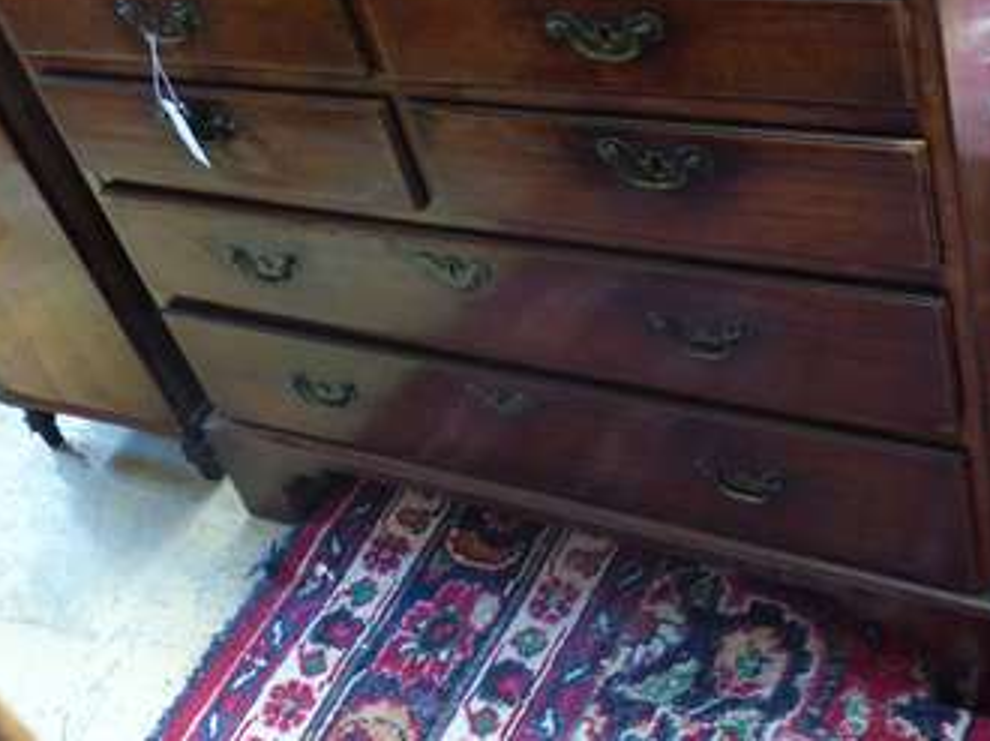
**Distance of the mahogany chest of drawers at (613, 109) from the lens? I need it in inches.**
Roughly 74.8 inches.

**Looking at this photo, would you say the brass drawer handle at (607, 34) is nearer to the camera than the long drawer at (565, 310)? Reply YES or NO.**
YES

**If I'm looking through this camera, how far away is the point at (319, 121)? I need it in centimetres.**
It's about 208.1 centimetres away.

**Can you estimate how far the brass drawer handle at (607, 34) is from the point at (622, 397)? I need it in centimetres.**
About 48.9 centimetres apart.

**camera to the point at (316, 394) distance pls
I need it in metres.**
Somewhere near 2.441 metres.

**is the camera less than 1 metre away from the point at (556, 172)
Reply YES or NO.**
NO

